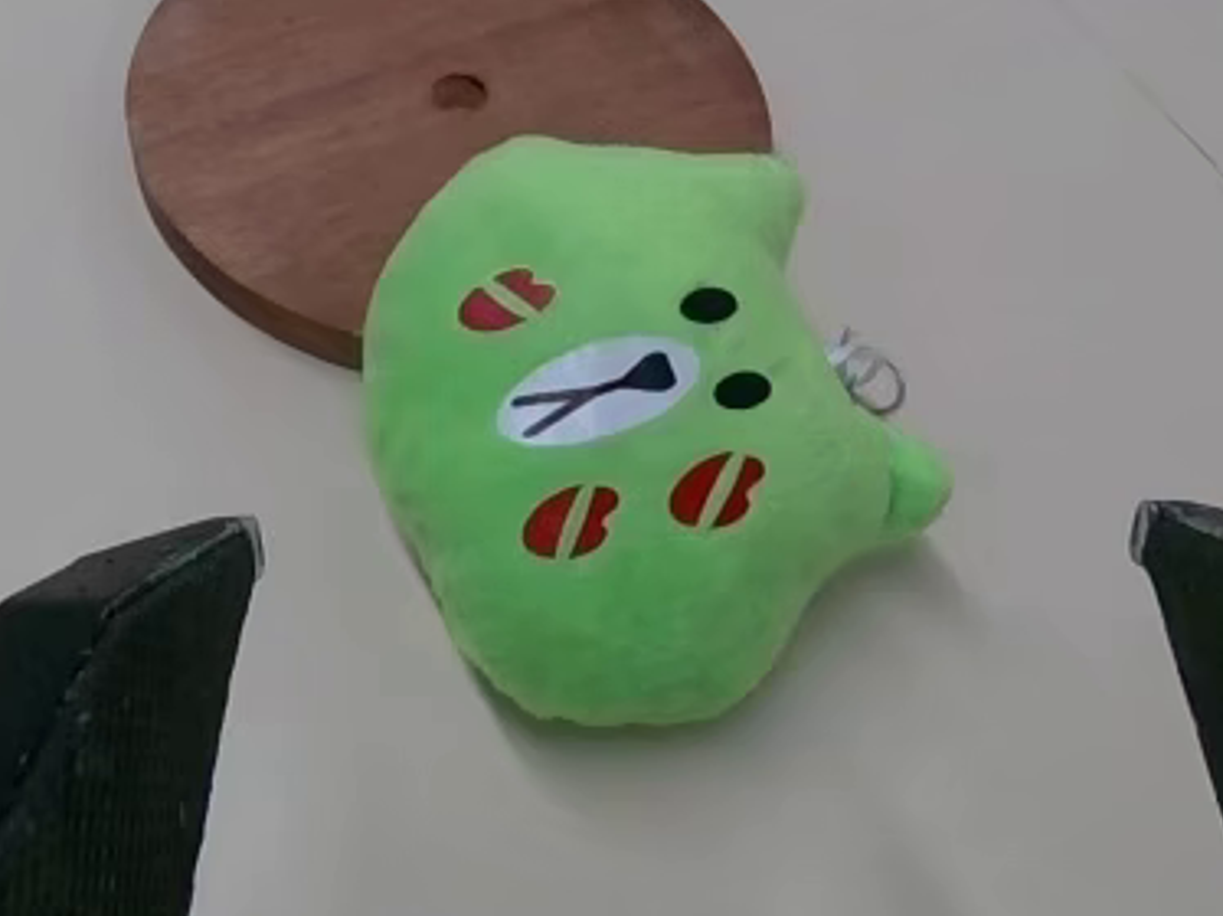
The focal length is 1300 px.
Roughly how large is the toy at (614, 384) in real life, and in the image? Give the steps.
Real size ≈ 10.1 cm
Edge pixels: (494, 149), (763, 676)
Size in the image = √((763 - 494)² + (676 - 149)²) = 592 px
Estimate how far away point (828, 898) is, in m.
0.213
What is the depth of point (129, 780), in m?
0.076
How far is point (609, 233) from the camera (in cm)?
21.4
